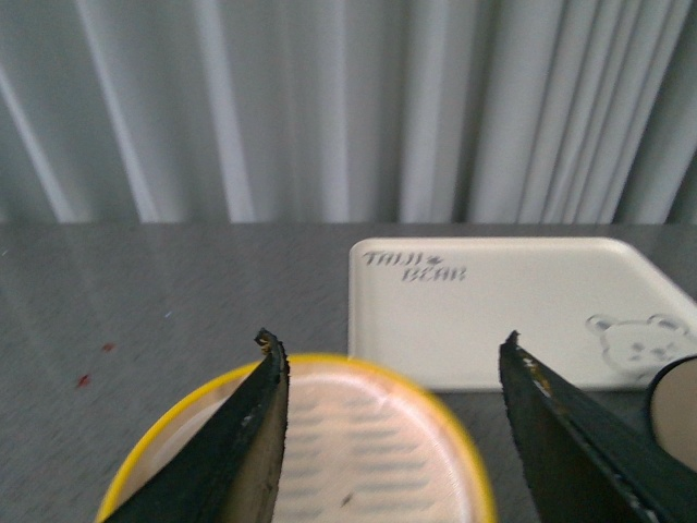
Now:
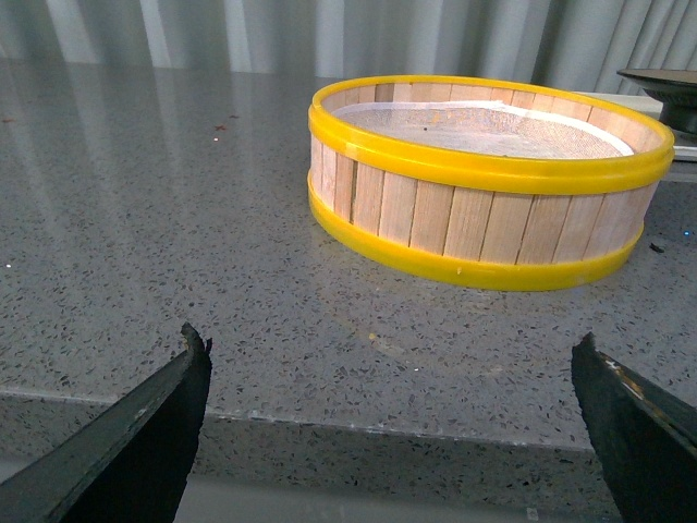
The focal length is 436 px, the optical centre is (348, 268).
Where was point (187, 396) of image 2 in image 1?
on the gripper
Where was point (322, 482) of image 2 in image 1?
out of view
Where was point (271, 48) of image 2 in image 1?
[181, 200]
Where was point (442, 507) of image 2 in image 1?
out of view
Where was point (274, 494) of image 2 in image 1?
out of view
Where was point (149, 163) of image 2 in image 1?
out of view
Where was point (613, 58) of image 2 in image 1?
[533, 209]
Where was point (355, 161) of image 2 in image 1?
out of view
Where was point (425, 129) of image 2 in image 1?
hidden
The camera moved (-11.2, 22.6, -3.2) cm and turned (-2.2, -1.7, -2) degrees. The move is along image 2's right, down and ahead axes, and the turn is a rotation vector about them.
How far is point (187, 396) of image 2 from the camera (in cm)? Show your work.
In image 1: it moves with the camera, so can't triangulate
Depth ≈ 8.6 cm
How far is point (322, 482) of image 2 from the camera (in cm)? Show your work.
In image 1: out of view, so can't triangulate
Depth ≈ 16.2 cm
